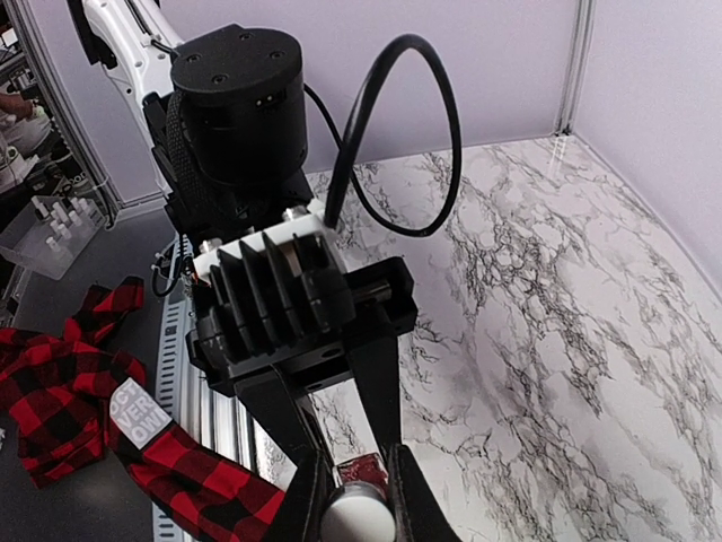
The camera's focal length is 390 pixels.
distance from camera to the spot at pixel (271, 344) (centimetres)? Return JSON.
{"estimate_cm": 7.7}

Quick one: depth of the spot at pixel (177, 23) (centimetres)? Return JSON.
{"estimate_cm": 50.6}

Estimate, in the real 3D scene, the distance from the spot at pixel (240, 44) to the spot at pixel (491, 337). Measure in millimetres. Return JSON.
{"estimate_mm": 415}

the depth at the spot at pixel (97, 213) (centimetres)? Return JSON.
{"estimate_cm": 67.3}

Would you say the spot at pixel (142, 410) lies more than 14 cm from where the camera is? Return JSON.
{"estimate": true}

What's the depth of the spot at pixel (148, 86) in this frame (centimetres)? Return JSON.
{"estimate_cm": 23.0}

